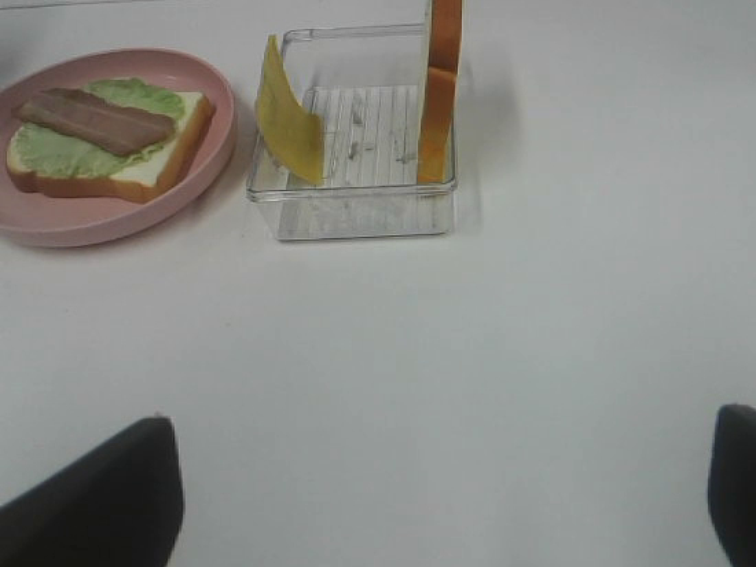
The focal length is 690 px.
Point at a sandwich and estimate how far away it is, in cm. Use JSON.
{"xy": [114, 136], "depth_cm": 49.6}
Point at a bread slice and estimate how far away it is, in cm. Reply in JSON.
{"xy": [145, 180], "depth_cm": 47.7}
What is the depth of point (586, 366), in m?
0.388
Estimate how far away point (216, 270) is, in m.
0.453
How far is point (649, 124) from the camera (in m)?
0.518
